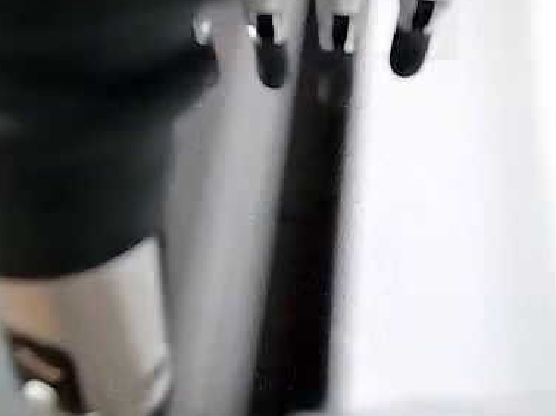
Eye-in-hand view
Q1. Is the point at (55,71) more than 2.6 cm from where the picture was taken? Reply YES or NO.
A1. YES

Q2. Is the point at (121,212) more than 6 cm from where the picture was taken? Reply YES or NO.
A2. YES

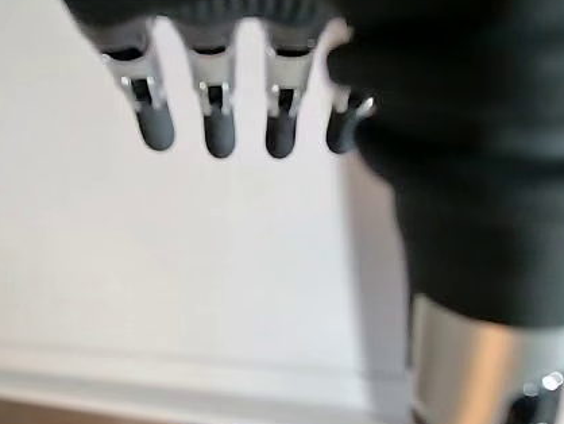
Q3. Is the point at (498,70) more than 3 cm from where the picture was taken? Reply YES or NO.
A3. YES

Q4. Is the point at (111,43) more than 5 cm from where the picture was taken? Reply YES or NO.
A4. YES

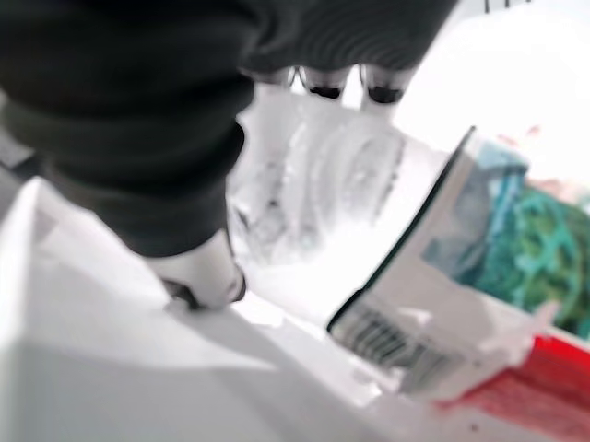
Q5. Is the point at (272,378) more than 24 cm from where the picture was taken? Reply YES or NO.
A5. NO

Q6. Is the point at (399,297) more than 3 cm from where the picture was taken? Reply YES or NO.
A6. YES

